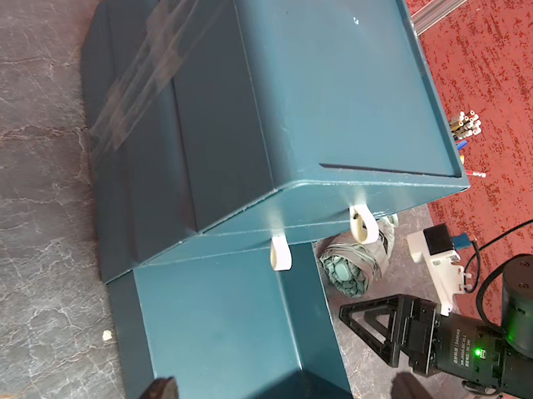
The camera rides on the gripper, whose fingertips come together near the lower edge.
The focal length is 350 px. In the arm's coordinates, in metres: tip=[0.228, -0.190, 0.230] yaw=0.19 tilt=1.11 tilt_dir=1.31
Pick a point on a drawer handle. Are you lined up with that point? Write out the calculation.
Drawer handle: pixel (364, 225)
Going straight down, the gripper lands at: (73, 387)
Error right in the image ≈ 0.092 m
Error up in the image ≈ 0.082 m
Image right, in the arm's axes = (cos(yaw), sin(yaw)) = (cos(0.19), sin(0.19)) = (0.982, 0.189)
Image up, in the arm's axes = (-sin(yaw), cos(yaw)) = (-0.189, 0.982)
Move = error right * image right + error up * image up = 0.092 * (0.982, 0.189) + 0.082 * (-0.189, 0.982) = (0.075, 0.098) m
New position = tip + move = (0.228, -0.190) + (0.075, 0.098) = (0.303, -0.092) m
Length of the move = sqrt(0.075^2 + 0.098^2) = 0.123 m
Lined up (within 0.02 m)? 0.123 >= 0.02, so no
